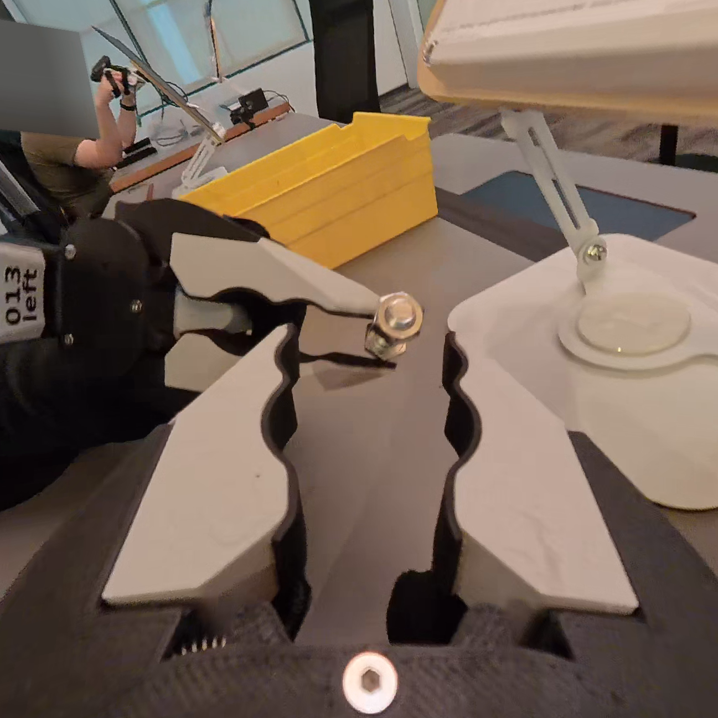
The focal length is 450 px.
Distance of the spot at (521, 50) from the lens?
1. 181 mm 2. 254 mm
Answer: 1. 181 mm
Using depth, how far is the spot at (27, 327) from the spot at (143, 303)?
1. 26 mm 2. 49 mm
Answer: 2. 49 mm
Based on this photo, what's the distance between the spot at (114, 21) and the spot at (521, 50)?
1. 5408 mm 2. 11296 mm
Answer: 1. 5408 mm
Determine whether the spot at (707, 106) is positioned at a distance of less than 74 mm from the camera.
1. No 2. Yes
Answer: 1. No
Please tell me the depth of the spot at (114, 21) as seen from the camera.
1. 4176 mm 2. 14430 mm 3. 7763 mm 4. 26825 mm
Answer: 1. 4176 mm
Which lies at a shorter distance from the camera: the spot at (27, 327) or the spot at (273, 98)?
1. the spot at (27, 327) 2. the spot at (273, 98)
Answer: 1. the spot at (27, 327)
If you measured straight from the spot at (707, 106) to the spot at (273, 98) with a ruler, what would you get?
1. 9729 mm 2. 4536 mm 3. 2115 mm
Answer: 3. 2115 mm
